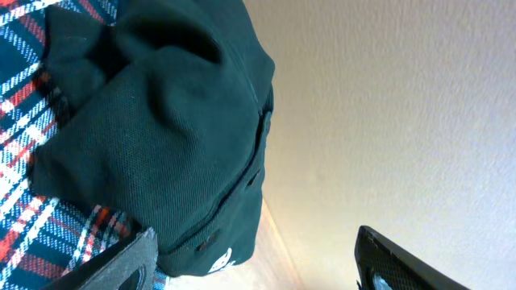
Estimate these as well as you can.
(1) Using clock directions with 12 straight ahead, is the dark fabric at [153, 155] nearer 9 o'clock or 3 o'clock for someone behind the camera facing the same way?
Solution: 9 o'clock
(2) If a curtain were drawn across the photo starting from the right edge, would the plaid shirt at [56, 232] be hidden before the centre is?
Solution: no
